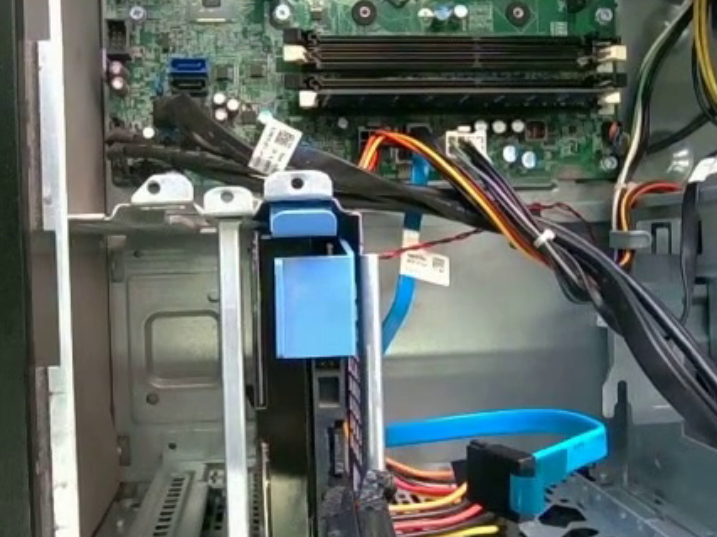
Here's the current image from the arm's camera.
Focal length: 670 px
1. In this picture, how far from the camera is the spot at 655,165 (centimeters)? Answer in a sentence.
Along the camera's viewing axis, the spot at 655,165 is 34.6 centimeters out.
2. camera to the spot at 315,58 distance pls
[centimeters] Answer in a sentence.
The spot at 315,58 lies at roughly 29.7 centimeters from the camera.
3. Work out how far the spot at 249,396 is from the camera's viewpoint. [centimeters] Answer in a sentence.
Looking through the camera, the spot at 249,396 is about 17.5 centimeters away.
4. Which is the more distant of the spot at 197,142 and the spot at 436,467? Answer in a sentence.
Of the spot at 197,142 and the spot at 436,467, the camera is farther from the spot at 436,467.
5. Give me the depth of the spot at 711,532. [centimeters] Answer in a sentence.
Seen from the camera, the spot at 711,532 lies at a depth of 27.8 centimeters.
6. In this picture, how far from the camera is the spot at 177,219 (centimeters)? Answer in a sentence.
In this image, the depth of the spot at 177,219 is roughly 19.3 centimeters.
